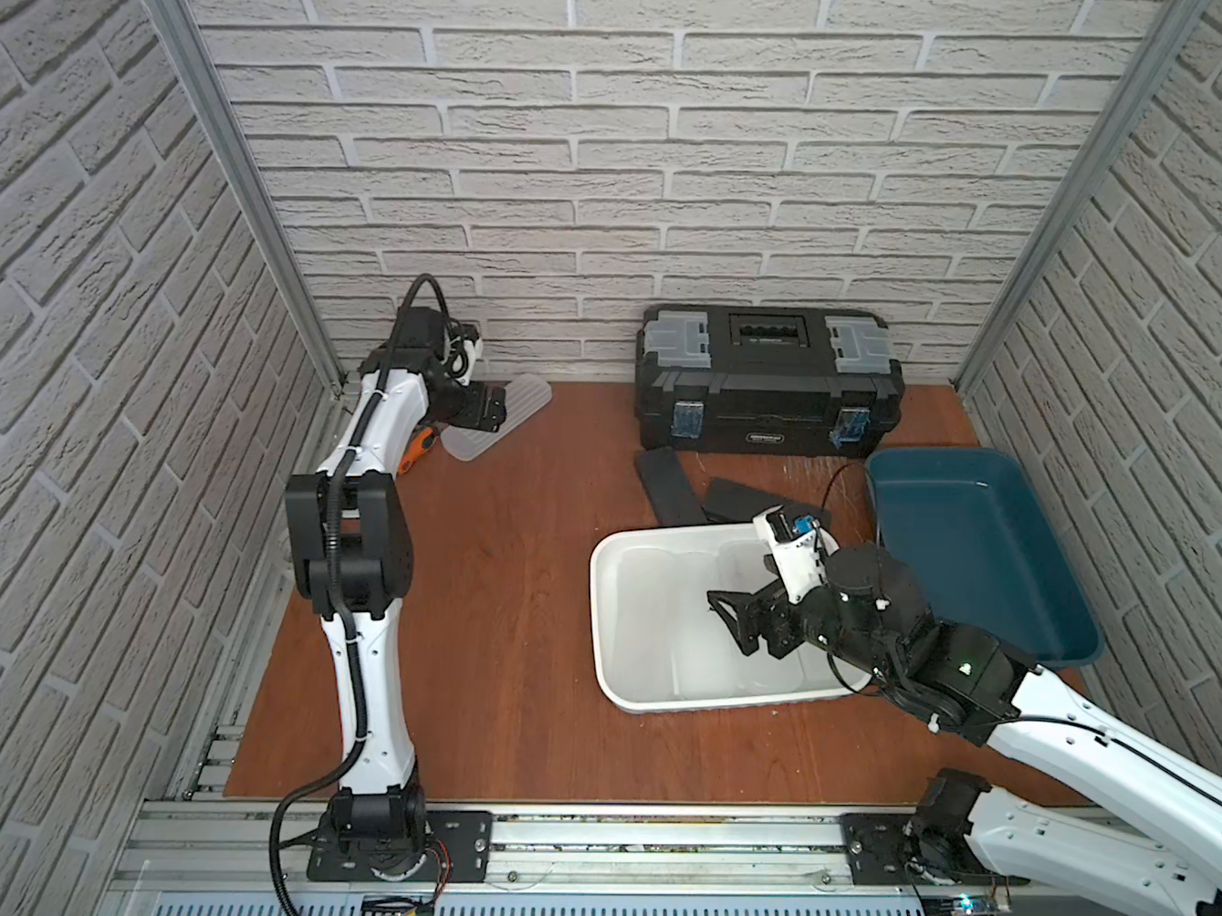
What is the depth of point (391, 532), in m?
0.596
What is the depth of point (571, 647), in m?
0.914
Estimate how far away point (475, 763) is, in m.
0.821
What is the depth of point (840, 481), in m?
1.098
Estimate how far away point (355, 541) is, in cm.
59.2
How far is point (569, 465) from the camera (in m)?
1.117
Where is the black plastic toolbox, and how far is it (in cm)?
(726, 379), 99.4 cm
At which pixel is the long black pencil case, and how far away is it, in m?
(673, 503), 1.043 m
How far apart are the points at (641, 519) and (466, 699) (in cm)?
36.5
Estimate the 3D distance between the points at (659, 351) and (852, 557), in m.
0.534
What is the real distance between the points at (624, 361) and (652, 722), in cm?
64.3
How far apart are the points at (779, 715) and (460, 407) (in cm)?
59.0
